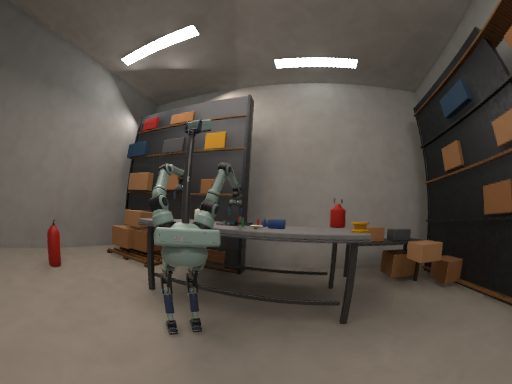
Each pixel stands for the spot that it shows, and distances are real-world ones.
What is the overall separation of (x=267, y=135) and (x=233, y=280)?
8.957 ft

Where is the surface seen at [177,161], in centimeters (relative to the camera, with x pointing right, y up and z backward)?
(-144.2, 56.0, -332.7)

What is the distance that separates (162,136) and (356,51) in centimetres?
408.2

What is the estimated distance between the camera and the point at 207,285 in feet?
7.11

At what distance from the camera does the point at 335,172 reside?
10.961 ft

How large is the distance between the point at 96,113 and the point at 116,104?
62.0 cm

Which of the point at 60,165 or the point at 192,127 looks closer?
the point at 192,127

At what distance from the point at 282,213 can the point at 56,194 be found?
4.26m

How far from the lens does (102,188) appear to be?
3.21m

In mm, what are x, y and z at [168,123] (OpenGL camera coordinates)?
(-1798, 1408, -3531)

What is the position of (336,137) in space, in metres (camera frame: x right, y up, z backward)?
(1.552, 1.051, -3.413)

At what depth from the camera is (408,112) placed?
3064 mm

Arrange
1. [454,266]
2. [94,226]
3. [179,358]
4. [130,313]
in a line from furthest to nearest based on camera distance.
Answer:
[94,226], [454,266], [130,313], [179,358]

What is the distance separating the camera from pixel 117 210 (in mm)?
3633

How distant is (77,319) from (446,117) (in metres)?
4.60

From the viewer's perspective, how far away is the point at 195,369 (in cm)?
72.4

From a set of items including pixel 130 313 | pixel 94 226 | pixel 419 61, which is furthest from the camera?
pixel 94 226

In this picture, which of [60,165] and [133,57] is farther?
[133,57]

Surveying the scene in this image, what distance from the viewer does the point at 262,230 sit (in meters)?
1.56

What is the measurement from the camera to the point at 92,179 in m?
2.95

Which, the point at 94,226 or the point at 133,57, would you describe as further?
the point at 94,226

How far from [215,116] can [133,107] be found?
8.288 ft

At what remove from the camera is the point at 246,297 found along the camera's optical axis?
1500 mm
